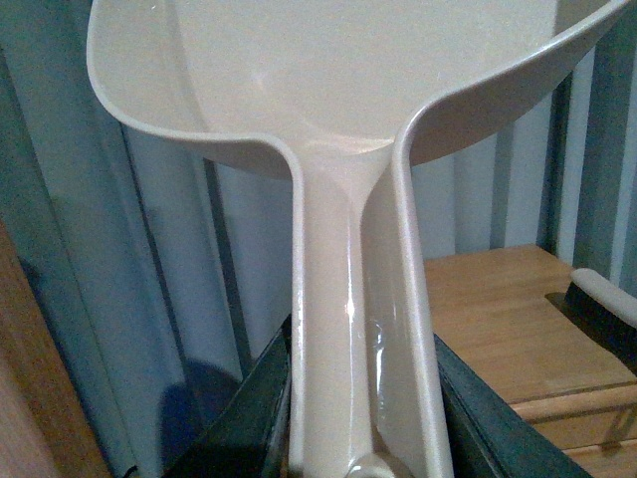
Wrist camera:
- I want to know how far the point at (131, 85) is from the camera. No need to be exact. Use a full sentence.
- In camera coordinates, the point at (131, 85) has a depth of 7 inches.
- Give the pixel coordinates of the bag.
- I can't spot any bag.
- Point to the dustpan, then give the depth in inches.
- (348, 99), 7 inches
